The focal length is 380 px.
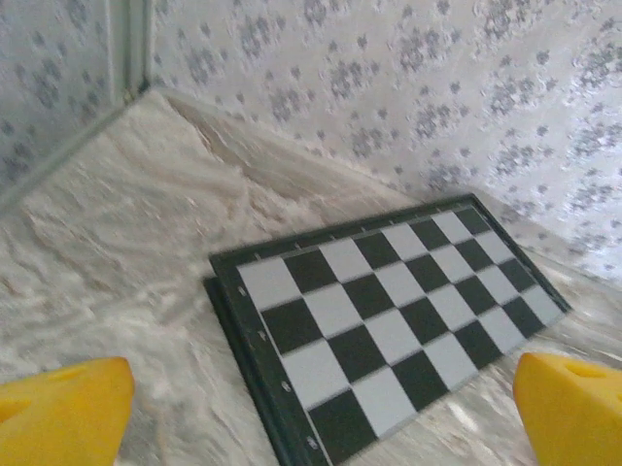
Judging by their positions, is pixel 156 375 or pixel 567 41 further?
pixel 567 41

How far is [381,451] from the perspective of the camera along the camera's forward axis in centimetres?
30.1

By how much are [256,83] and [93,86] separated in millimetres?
182

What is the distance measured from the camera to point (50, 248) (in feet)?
1.019

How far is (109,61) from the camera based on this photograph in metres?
0.426

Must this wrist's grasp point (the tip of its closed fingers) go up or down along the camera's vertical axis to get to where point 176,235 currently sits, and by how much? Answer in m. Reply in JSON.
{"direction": "up", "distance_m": 0.033}

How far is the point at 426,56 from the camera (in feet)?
1.342

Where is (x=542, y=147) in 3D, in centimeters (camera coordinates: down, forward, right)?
(-10.3, 44.8, 26.9)

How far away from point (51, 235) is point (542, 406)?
0.361m

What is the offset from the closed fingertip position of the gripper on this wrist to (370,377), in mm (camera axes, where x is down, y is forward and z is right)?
(76, 200, 41)

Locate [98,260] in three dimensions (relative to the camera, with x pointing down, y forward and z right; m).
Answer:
(0.023, 0.318, -0.183)

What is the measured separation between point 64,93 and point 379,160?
1.197 ft

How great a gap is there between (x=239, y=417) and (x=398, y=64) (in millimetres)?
383

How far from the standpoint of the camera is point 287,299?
0.310 meters

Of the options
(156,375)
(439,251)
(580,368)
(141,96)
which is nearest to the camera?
(580,368)

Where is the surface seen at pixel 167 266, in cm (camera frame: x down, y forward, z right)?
(2.9, 33.6, -13.1)

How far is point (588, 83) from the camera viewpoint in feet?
1.292

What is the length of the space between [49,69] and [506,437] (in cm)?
54.3

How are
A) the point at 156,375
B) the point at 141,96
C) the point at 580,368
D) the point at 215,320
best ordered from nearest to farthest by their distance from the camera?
1. the point at 580,368
2. the point at 156,375
3. the point at 215,320
4. the point at 141,96

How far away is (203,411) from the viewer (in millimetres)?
276

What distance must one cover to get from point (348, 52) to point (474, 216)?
0.245 metres

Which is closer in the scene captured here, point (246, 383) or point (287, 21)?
point (246, 383)

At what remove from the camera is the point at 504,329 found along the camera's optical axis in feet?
1.220

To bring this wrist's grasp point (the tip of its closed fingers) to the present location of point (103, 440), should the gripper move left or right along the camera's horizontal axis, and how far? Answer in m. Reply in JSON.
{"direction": "left", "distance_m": 0.048}

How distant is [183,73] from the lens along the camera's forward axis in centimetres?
48.3

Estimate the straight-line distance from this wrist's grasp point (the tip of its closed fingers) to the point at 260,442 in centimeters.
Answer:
22.2

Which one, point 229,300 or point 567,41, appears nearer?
point 229,300
